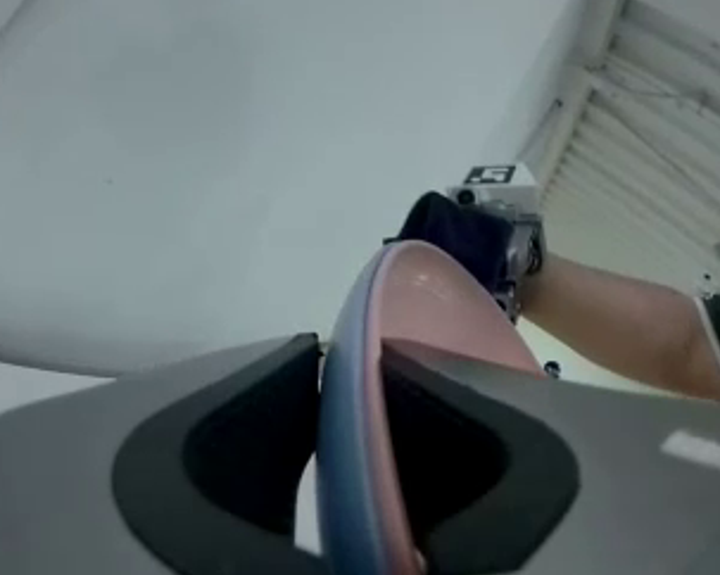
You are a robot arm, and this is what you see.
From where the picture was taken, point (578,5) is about nine hundred sixty-three millimetres away.
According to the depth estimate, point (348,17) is three hundred fifty-six millimetres from the camera.
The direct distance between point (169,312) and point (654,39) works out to two thousand one hundred fifty millimetres.
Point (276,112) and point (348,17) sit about one hundred fifty-four millimetres from each other.
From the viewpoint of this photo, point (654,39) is one thousand one hundred fifty-eight millimetres away.
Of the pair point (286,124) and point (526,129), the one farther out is point (526,129).
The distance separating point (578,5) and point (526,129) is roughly six hundred twenty millimetres.
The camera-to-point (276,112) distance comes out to three hundred ninety-six millimetres.
